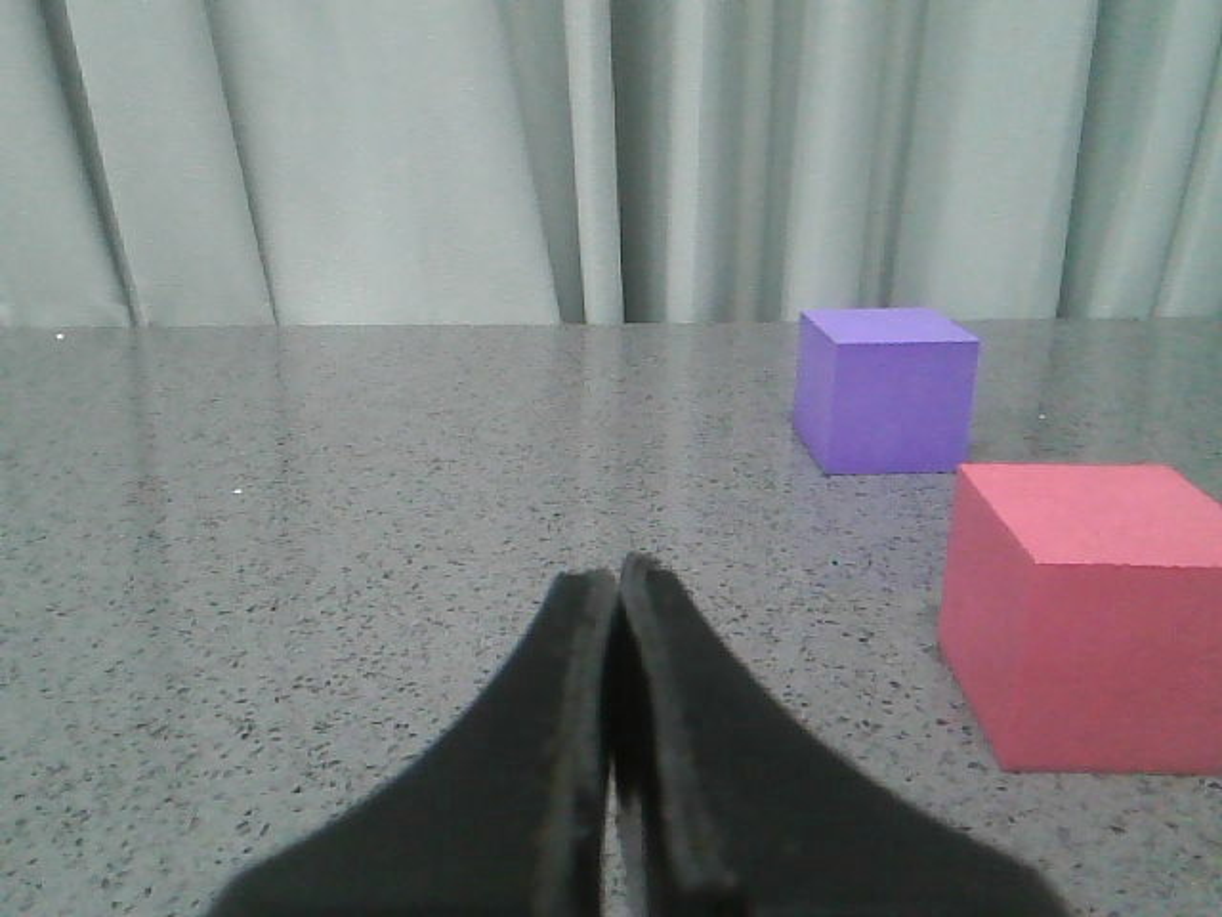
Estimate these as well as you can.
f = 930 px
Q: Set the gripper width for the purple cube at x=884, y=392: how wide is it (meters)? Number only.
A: 0.079
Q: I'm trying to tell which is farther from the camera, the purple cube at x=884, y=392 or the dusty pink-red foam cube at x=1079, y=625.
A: purple cube
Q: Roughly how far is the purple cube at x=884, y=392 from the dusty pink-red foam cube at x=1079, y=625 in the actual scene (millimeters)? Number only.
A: 184
